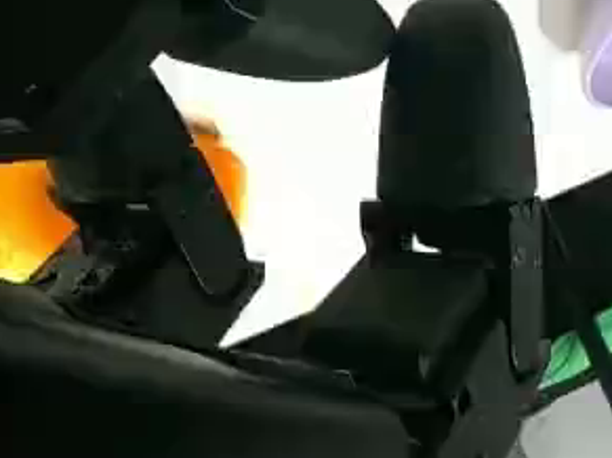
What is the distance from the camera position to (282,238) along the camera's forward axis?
41.1 cm

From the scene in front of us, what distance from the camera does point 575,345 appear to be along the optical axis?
34.26 inches

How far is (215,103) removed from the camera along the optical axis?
264 mm

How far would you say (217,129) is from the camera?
0.276 meters

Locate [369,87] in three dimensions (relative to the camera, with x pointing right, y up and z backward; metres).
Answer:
(0.022, 0.049, -0.285)

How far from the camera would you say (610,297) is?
86.6 cm

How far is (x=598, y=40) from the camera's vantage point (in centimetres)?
26.1

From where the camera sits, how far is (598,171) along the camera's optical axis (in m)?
0.558

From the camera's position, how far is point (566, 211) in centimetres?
89.6

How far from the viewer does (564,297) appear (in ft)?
2.772
